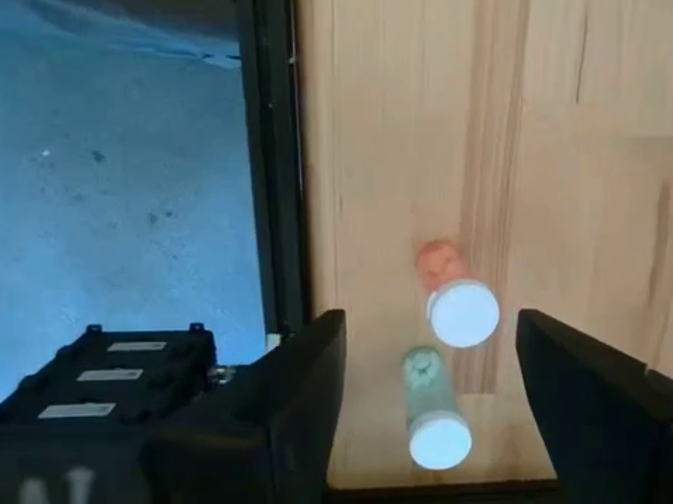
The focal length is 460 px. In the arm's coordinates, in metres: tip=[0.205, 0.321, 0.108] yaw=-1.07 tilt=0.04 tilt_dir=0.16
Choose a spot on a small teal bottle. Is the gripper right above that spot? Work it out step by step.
Small teal bottle: at (435, 421)
Spot straight below the gripper: (416, 210)
Gap right in the image ~ 0.006 m
Gap up in the image ~ -0.074 m
Image right, in the arm's axes = (cos(yaw), sin(yaw)) = (cos(-1.07), sin(-1.07)) = (0.480, -0.877)
Image up, in the arm's axes = (-sin(yaw), cos(yaw)) = (0.877, 0.480)
Move = gap right * image right + gap up * image up = 0.006 * (0.480, -0.877) + (-0.074) * (0.877, 0.480) = (-0.062, -0.041) m
Target = tip + move = (0.205, 0.321) + (-0.062, -0.041) = (0.143, 0.280) m
Length of the move = sqrt((-0.062)**2 + (-0.041)**2) = 0.074 m
Lined up (within 0.02 m)? 0.074 >= 0.02, so no
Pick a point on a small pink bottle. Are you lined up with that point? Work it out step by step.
Small pink bottle: at (463, 307)
Spot straight below the gripper: (416, 210)
Gap right in the image ~ 0.015 m
Gap up in the image ~ -0.022 m
Image right, in the arm's axes = (cos(yaw), sin(yaw)) = (cos(-1.07), sin(-1.07)) = (0.480, -0.877)
Image up, in the arm's axes = (-sin(yaw), cos(yaw)) = (0.877, 0.480)
Move = gap right * image right + gap up * image up = 0.015 * (0.480, -0.877) + (-0.022) * (0.877, 0.480) = (-0.012, -0.024) m
Target = tip + move = (0.205, 0.321) + (-0.012, -0.024) = (0.193, 0.297) m
Length of the move = sqrt((-0.012)**2 + (-0.024)**2) = 0.027 m
Lined up (within 0.02 m)? 0.027 >= 0.02, so no
